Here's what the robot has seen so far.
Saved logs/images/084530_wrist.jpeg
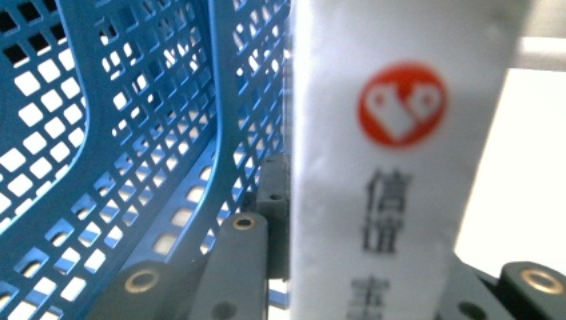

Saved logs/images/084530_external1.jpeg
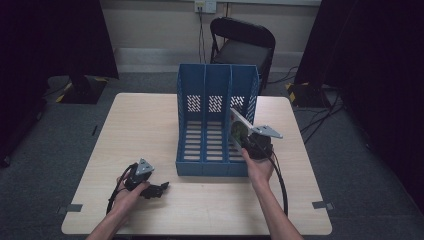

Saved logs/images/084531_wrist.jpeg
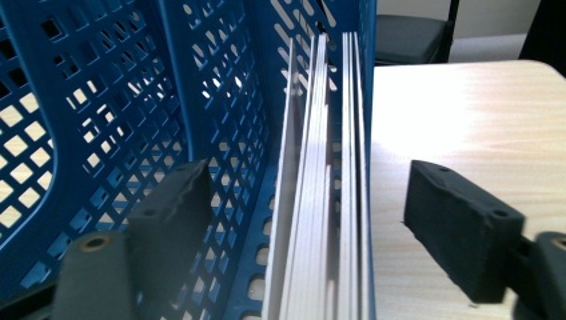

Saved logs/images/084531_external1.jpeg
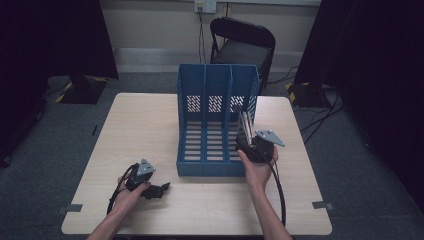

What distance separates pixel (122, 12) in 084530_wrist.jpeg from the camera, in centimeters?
17.3cm
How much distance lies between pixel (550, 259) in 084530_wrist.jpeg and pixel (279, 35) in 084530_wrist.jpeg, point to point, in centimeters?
23.3cm
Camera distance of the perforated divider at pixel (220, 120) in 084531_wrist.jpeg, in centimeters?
17.8cm
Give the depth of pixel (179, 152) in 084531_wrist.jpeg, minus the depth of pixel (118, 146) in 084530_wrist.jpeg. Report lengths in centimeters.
9.7cm
